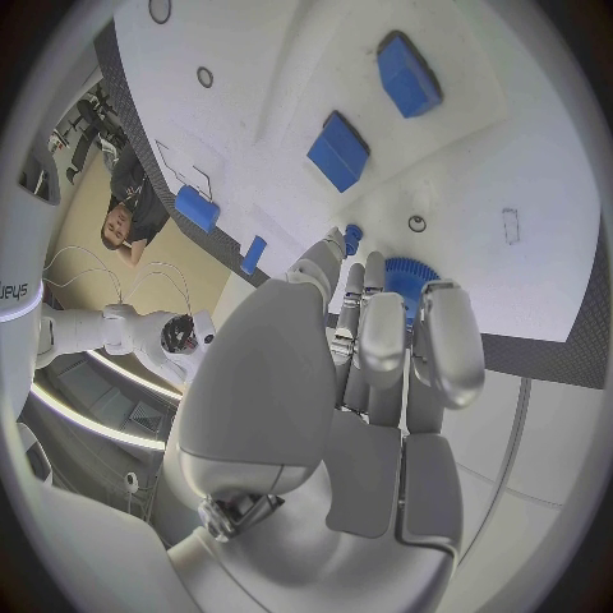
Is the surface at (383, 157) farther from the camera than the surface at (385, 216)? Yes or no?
no
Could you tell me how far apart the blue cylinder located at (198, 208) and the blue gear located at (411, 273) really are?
0.246 meters
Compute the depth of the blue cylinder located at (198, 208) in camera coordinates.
0.186 meters
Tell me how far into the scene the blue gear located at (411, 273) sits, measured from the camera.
0.112 meters
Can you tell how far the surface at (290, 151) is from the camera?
0.086 meters
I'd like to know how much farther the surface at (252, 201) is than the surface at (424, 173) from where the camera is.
0.096 meters
